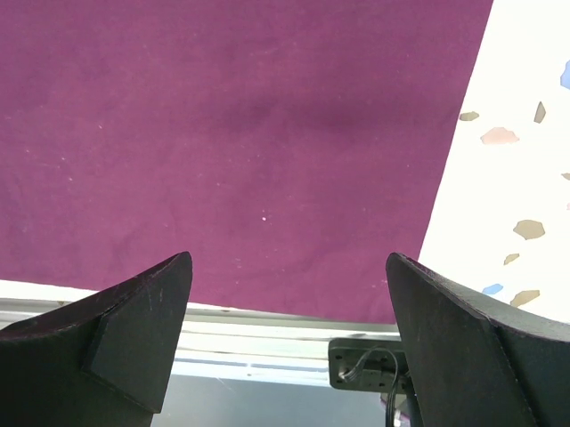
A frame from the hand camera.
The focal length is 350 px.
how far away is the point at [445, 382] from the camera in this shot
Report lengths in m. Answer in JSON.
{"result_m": 0.093}
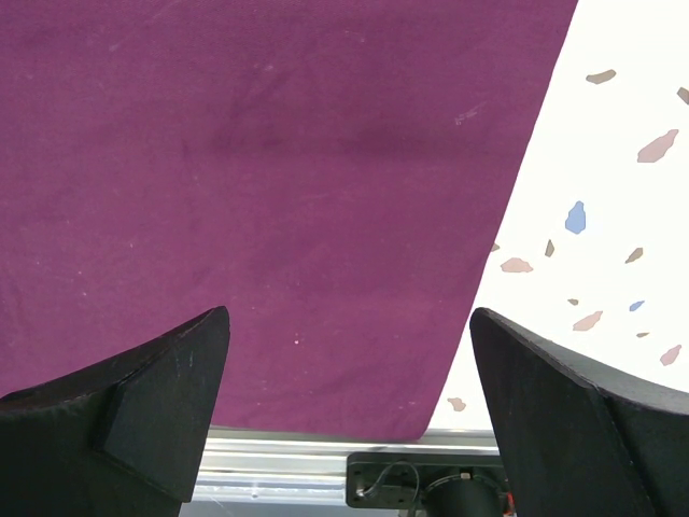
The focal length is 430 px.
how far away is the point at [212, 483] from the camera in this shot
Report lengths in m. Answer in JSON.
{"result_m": 0.386}
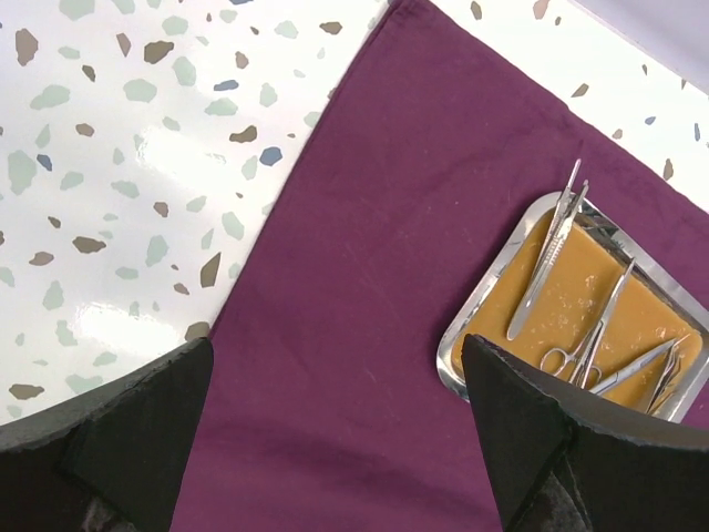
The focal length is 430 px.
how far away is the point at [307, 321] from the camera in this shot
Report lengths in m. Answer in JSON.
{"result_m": 0.321}
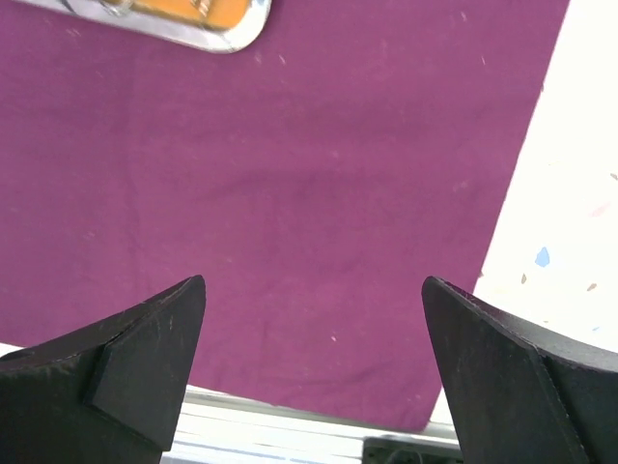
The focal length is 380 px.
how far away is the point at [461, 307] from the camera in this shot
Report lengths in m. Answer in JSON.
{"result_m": 0.110}
